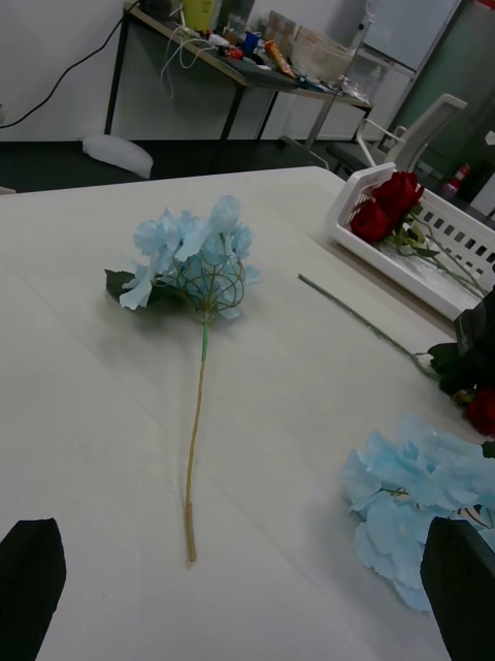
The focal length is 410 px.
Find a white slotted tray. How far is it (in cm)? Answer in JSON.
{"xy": [474, 246], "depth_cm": 81.4}
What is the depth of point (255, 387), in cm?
39.9
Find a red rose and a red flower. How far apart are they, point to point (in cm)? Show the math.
Red rose: pixel (370, 223), depth: about 72.3 cm
Red flower: pixel (401, 193), depth: about 73.0 cm
Difference across the image: about 8.2 cm
Depth difference = 73.0 - 72.3 = 0.7 cm
Straight-line distance = sqrt(difference across the image^2 + depth difference^2) = sqrt(8.2^2 + 0.7^2) = 8.2 cm
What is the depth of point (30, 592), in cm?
8.8
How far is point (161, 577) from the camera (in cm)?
25.0
